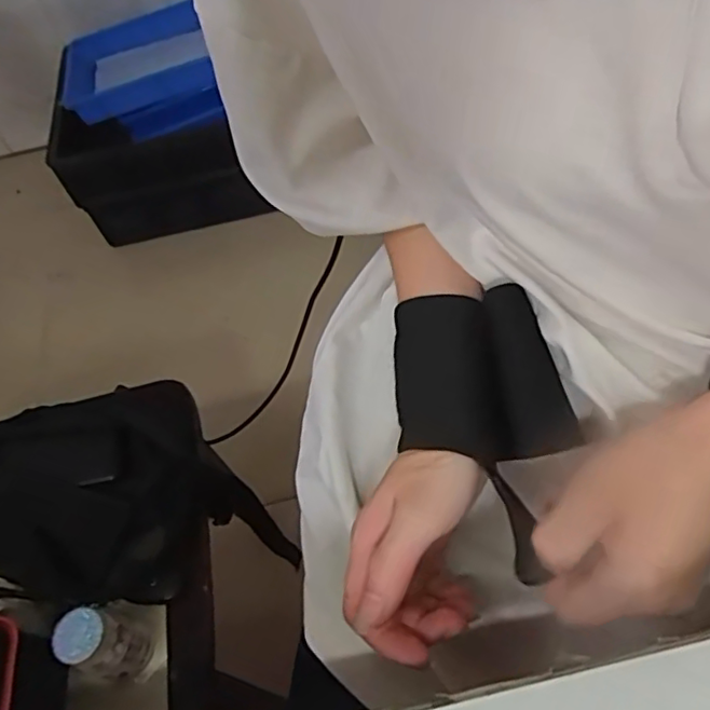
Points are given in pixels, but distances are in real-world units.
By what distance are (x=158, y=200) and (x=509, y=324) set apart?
1.25 metres

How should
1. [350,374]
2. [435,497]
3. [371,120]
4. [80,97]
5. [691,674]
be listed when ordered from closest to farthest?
[691,674] → [371,120] → [435,497] → [350,374] → [80,97]

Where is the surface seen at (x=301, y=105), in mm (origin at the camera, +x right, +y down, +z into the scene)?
(-26, -124, 312)

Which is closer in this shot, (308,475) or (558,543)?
(558,543)

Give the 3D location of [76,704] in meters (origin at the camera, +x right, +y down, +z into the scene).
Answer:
(-0.242, 0.302, 0.594)

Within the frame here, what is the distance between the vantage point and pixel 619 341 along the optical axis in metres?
0.31

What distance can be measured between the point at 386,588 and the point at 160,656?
1.274 ft

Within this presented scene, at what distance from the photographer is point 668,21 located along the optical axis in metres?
0.17

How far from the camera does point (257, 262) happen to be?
1.46 meters

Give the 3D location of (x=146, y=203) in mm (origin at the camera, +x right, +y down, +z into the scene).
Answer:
(-455, -333, 1409)

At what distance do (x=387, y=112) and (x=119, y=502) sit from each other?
1.619 ft

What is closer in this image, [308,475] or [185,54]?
[308,475]

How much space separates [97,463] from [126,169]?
2.903 ft

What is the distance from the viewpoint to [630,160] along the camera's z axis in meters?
0.20

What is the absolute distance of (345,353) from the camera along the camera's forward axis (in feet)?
1.36

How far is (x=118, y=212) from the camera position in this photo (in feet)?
4.58

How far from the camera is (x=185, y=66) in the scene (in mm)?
1412

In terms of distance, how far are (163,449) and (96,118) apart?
0.96 meters

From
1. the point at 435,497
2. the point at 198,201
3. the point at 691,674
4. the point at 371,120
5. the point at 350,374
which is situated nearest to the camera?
the point at 691,674

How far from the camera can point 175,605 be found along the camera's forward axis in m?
0.61

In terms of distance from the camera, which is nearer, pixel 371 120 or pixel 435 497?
pixel 371 120

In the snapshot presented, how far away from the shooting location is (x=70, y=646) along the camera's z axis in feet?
1.72

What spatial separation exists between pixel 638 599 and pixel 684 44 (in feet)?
0.67
